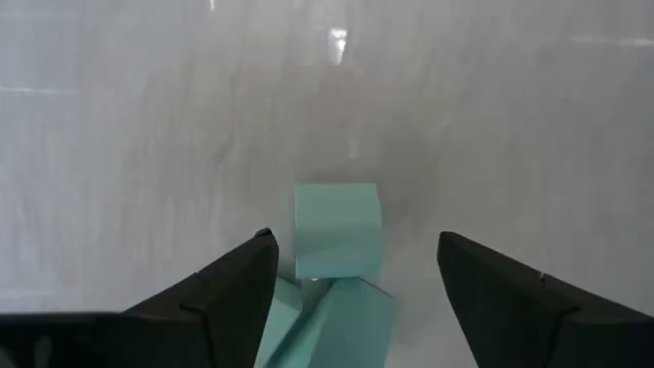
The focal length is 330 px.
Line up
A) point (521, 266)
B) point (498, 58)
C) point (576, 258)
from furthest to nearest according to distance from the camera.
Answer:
point (576, 258), point (498, 58), point (521, 266)

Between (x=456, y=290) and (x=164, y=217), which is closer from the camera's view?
(x=456, y=290)

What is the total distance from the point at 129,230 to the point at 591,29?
207 millimetres

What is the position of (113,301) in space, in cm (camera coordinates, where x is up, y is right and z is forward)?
(-4.6, -8.8, 13.3)

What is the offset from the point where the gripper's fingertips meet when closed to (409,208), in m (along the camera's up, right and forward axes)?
(0.010, 0.024, 0.034)

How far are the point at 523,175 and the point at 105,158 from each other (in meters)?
0.173

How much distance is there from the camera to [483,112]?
0.456 ft

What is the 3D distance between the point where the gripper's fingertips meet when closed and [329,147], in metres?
0.043

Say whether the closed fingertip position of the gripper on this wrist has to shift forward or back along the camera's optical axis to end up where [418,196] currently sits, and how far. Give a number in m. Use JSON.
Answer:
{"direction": "forward", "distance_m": 0.033}

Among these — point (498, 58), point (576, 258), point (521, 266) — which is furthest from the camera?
point (576, 258)

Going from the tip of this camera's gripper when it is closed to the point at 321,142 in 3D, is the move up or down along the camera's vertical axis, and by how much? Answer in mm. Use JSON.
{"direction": "up", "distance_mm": 37}

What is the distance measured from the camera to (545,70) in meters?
0.139

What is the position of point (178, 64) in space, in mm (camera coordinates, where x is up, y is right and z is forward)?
(44, -55, 119)

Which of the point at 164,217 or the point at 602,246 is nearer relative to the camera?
the point at 164,217

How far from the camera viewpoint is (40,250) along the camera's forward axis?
125 mm

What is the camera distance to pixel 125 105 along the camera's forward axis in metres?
0.119

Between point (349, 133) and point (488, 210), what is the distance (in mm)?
73

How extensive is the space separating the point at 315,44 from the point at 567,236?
147mm

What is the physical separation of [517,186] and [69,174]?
18.3cm

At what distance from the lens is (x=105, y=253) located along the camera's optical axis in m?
0.129

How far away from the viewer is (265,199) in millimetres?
134

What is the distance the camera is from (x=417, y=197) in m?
0.143

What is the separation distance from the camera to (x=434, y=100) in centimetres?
13.5

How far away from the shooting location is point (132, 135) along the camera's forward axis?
0.122 meters

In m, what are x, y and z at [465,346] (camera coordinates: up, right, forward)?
(-0.079, 0.067, 0.163)

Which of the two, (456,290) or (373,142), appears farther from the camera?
(373,142)
